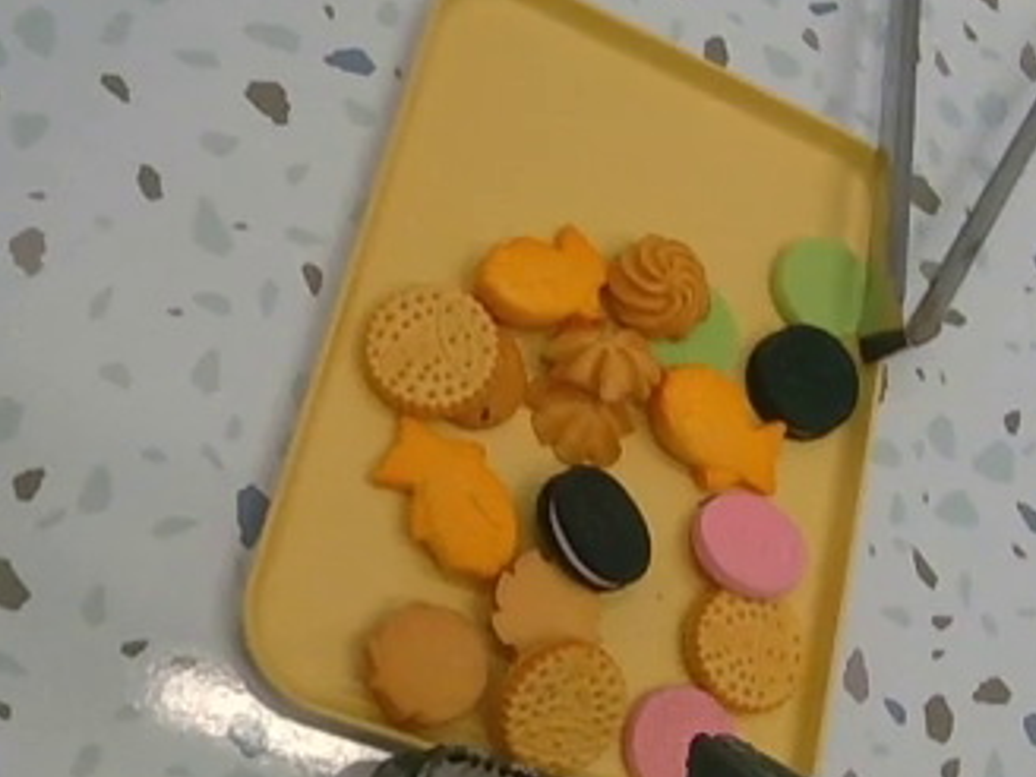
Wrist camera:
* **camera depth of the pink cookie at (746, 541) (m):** 0.458
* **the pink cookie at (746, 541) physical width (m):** 0.045
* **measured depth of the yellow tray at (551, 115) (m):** 0.487
